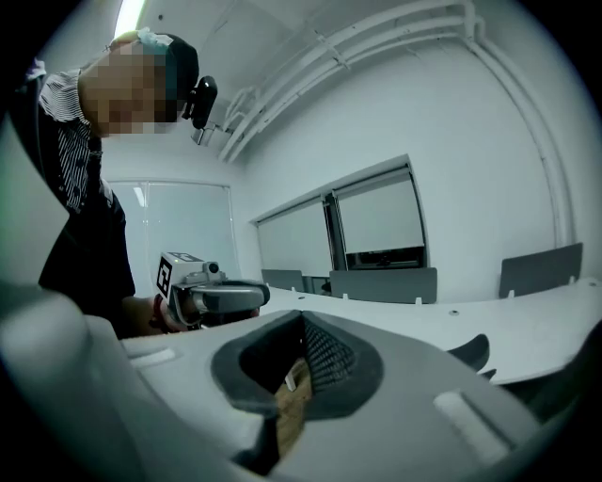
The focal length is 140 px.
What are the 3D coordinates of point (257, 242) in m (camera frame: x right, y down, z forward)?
(-0.697, 0.060, 2.228)

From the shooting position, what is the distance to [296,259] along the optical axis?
67.43 inches

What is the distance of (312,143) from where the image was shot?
1.277 metres

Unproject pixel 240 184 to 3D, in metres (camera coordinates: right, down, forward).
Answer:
(-0.973, -0.868, 2.116)

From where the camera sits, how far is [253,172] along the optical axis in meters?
2.020

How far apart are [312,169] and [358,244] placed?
83.7 cm

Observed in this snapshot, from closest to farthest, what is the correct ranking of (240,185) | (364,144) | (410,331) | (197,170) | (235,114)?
(410,331) → (364,144) → (235,114) → (197,170) → (240,185)

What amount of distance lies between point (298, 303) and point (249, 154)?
7.590 feet

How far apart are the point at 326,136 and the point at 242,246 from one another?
5.915 ft

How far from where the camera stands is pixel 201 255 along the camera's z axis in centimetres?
162.8

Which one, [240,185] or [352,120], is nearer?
[352,120]

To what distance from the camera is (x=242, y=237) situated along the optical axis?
2.070 m

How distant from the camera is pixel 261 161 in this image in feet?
6.147

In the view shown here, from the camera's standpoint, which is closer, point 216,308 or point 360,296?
point 216,308

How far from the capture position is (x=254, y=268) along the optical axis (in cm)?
213.5

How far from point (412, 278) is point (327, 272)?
2.673 feet

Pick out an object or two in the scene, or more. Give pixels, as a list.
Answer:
- table (527, 325)

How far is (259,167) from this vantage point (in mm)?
1911
